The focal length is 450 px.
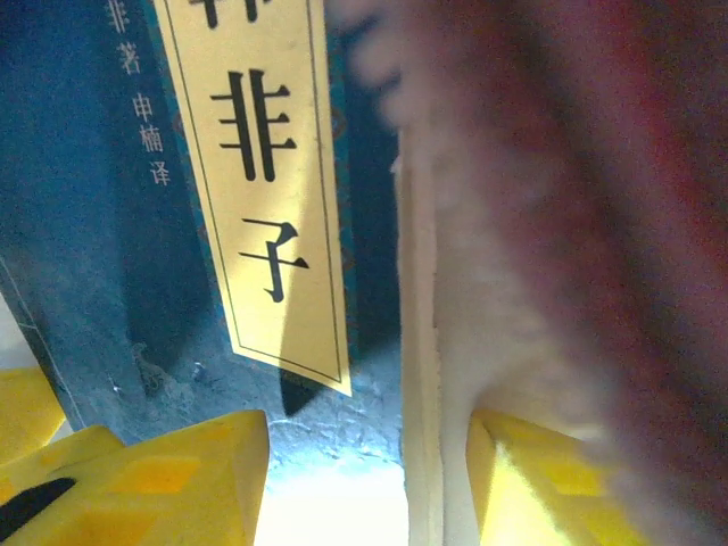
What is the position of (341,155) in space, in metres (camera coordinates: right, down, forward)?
(-0.003, -0.018, 0.068)

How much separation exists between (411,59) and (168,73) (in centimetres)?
4.0

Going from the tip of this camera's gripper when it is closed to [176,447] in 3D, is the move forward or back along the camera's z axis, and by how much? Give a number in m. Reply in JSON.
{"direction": "back", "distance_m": 0.020}

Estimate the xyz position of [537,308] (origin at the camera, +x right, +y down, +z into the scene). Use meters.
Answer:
(0.029, 0.006, 0.075)

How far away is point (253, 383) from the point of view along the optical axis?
10.4cm

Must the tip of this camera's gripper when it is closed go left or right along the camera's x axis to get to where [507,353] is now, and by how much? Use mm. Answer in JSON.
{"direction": "right", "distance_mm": 25}

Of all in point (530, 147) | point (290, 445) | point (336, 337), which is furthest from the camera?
point (290, 445)

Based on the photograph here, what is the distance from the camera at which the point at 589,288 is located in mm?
70

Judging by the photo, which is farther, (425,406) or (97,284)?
(97,284)

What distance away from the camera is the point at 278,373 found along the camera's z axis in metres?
0.099

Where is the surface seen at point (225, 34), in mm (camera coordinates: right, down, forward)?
(-20, -35, 65)

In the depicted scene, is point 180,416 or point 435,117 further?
point 180,416

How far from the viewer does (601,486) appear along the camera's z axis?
0.220 feet

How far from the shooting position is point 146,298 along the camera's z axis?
0.346ft

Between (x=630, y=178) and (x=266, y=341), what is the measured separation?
2.85 inches

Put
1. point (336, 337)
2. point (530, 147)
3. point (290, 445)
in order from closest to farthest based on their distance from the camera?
point (530, 147) → point (336, 337) → point (290, 445)

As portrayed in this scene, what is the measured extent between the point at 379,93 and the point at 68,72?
6.1cm

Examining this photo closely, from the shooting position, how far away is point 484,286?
3.00 inches

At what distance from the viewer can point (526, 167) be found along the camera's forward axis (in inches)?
2.56

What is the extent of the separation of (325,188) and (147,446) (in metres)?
0.052

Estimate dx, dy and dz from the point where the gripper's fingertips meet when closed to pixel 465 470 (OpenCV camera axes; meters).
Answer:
(0.021, 0.009, 0.003)

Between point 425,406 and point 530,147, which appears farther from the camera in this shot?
point 425,406

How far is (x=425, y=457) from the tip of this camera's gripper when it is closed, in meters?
0.014

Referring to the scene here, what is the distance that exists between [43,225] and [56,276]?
0.61 inches

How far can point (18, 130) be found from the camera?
9.6 centimetres

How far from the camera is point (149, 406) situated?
13.0cm

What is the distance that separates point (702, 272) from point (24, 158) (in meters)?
0.132
